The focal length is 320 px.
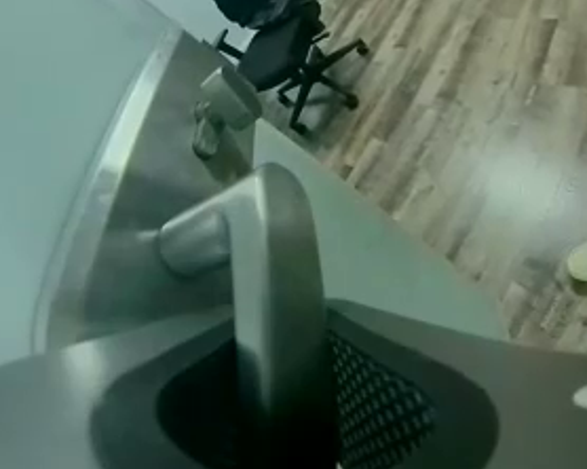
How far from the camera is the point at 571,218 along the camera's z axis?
0.744 m

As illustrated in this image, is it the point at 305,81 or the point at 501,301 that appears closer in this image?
the point at 501,301

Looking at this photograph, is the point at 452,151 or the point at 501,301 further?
the point at 452,151

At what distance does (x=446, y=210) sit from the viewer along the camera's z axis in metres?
1.008

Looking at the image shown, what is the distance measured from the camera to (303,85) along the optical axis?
1.550 metres

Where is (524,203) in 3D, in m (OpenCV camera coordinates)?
(0.693, -0.056, 0.840)

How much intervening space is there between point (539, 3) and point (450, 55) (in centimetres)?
44.7

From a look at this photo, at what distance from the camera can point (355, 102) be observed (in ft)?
4.636

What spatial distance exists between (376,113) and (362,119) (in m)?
0.079

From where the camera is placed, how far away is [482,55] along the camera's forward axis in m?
1.010

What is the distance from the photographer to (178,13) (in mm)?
2066

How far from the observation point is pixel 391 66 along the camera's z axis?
1323 mm

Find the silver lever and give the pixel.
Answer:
[271, 290]

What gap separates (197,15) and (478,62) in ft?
7.373

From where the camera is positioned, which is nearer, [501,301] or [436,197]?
[501,301]

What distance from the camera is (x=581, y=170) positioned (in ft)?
2.412

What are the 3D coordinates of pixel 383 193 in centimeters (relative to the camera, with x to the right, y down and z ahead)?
(34.6, -15.0, 119.4)

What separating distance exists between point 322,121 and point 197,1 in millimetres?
1725
